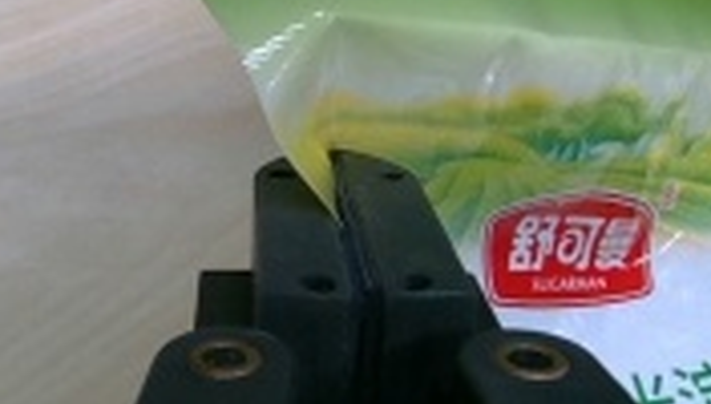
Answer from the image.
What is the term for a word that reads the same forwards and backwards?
A palindrome
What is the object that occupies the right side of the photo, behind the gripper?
A plastic package
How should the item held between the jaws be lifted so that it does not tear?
It should be lifted slowly and smoothly, with its weight supported from below if possible.
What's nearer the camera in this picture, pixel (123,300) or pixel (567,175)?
Closer: pixel (567,175)
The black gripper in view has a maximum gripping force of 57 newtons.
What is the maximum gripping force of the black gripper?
The maximum gripping force of the black gripper is 57 newtons.
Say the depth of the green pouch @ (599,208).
Roughly 5.3 inches from the viewpoint.
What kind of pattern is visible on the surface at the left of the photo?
Faint wood grain
